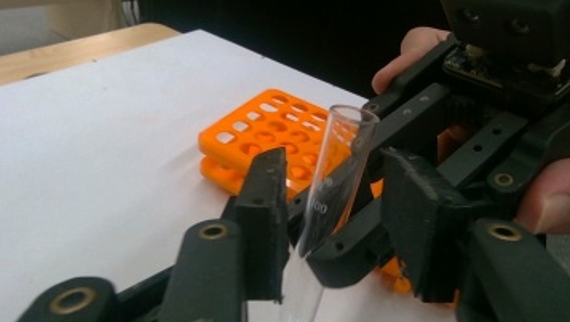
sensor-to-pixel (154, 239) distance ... 252mm
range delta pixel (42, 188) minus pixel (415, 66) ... 117mm
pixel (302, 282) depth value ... 125mm
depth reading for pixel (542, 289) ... 51mm
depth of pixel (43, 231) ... 242mm
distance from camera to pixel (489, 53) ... 137mm
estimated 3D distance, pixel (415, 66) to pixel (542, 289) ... 121mm
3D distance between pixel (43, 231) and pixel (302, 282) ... 208mm
